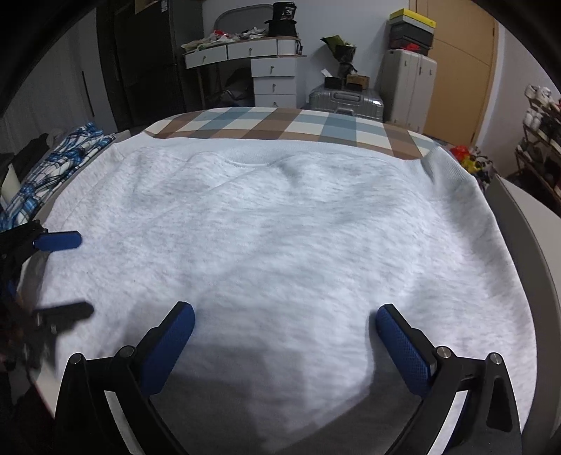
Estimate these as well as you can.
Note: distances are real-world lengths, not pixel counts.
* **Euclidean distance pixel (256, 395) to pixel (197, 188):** 0.145 metres
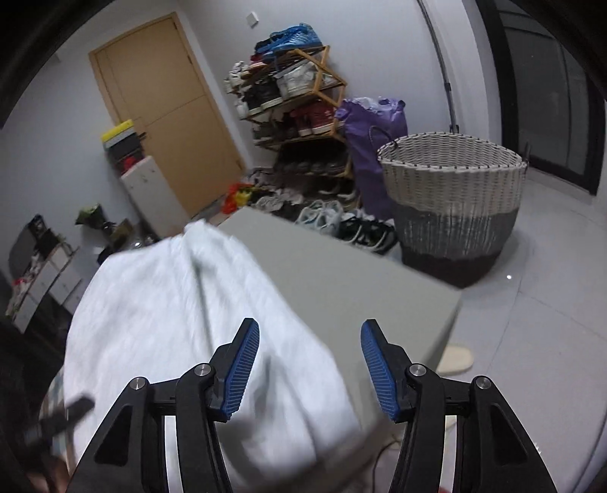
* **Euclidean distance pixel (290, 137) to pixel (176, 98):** 1.309 metres
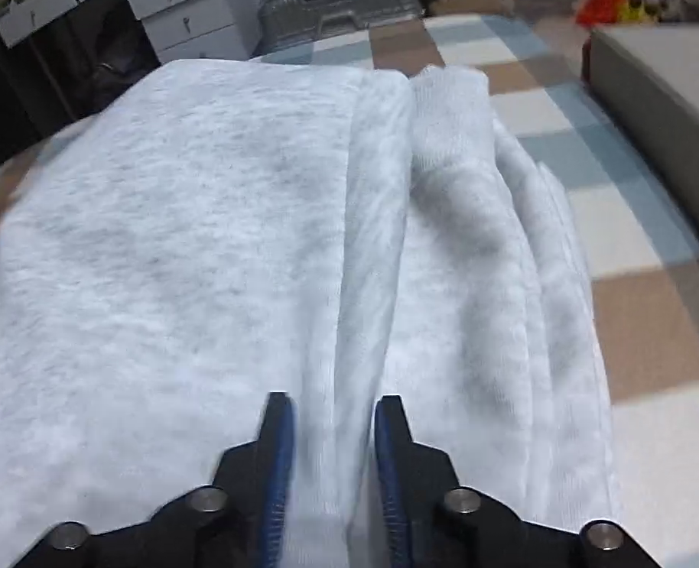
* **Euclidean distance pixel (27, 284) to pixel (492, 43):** 0.407 metres
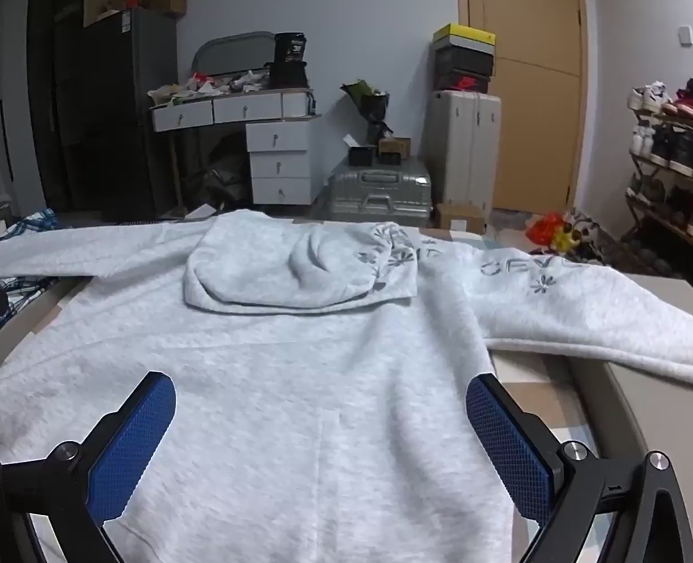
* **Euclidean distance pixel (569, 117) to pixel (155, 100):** 2.607 metres
